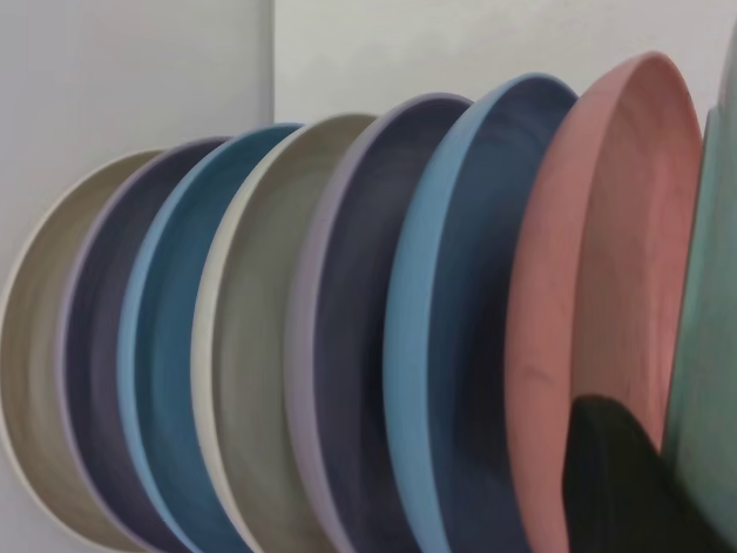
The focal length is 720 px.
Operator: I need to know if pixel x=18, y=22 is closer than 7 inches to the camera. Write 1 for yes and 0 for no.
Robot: 0
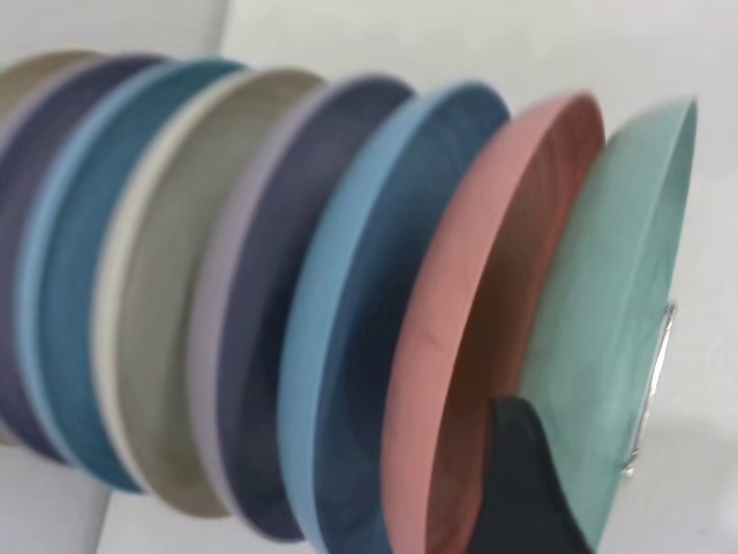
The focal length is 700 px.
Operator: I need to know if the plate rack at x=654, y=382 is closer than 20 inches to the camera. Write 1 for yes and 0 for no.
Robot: 1
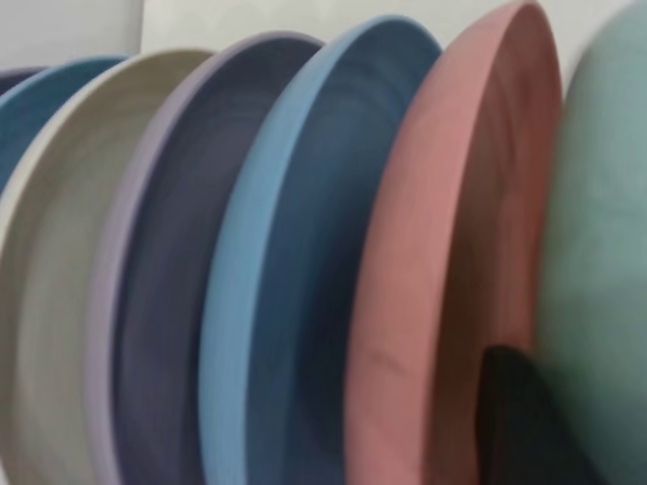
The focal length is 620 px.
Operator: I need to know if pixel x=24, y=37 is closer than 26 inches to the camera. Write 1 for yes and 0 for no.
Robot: 1
